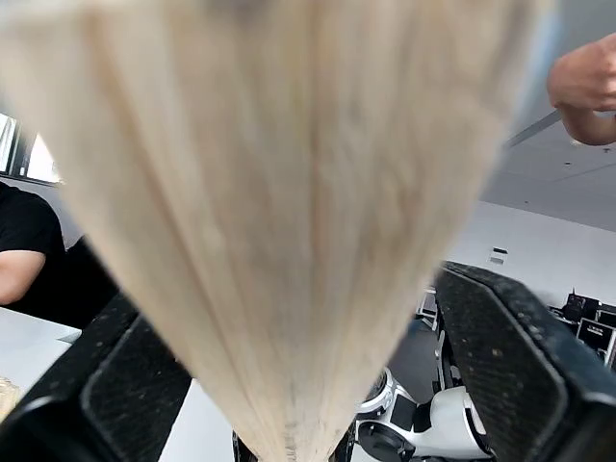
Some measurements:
> If you measured from the camera, would the spot at [7, 324] or the spot at [442, 93] be closer?
The spot at [442, 93]
> whats closer to the camera the spot at [403, 410] or the spot at [504, 281]
The spot at [504, 281]
> Depth estimate for the spot at [166, 364], please. I need it in millimetres.
62mm
> Could you estimate how far the spot at [481, 402] is from the camera? I need it in millimetres.
66mm
> how far away is the spot at [455, 312] from the camera in this shot
I need it in millimetres.
77mm
> how far is it the spot at [455, 312] to the spot at [504, 281]
I need it in millimetres.
16mm
